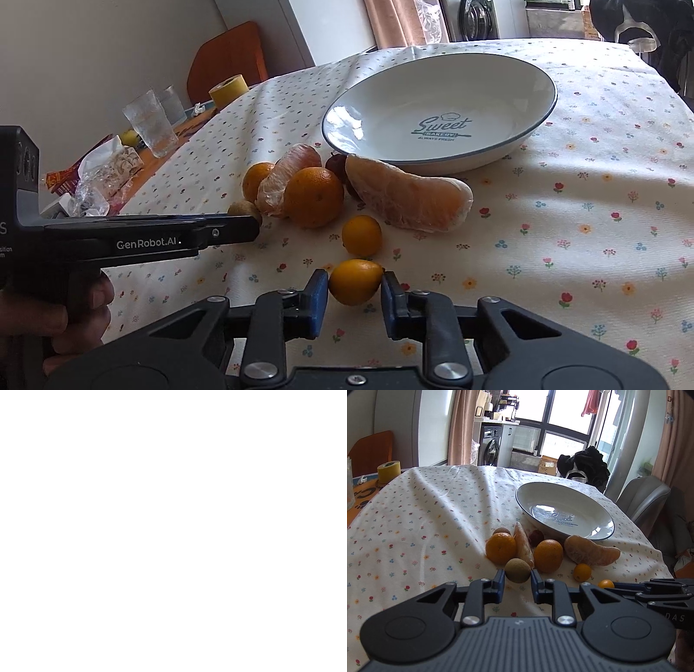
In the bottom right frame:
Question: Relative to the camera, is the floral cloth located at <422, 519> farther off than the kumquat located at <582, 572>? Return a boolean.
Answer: True

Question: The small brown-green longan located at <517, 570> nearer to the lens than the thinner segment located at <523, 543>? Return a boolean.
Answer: True

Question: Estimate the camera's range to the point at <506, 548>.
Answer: About 19.0 cm

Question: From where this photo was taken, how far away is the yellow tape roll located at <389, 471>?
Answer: About 32.6 cm

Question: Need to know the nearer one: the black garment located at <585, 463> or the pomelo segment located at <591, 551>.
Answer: The pomelo segment

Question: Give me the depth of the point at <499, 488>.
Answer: About 38.2 cm

